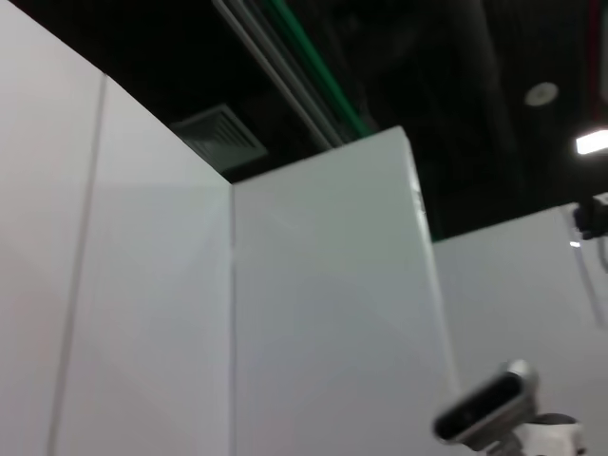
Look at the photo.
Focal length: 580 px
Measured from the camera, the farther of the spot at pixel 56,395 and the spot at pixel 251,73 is the spot at pixel 251,73.
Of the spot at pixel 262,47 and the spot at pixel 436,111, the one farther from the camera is the spot at pixel 436,111.
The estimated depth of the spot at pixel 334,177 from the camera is 1.14 m.
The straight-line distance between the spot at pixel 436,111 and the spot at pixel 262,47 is 1.40 m.
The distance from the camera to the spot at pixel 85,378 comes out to 0.71 m.
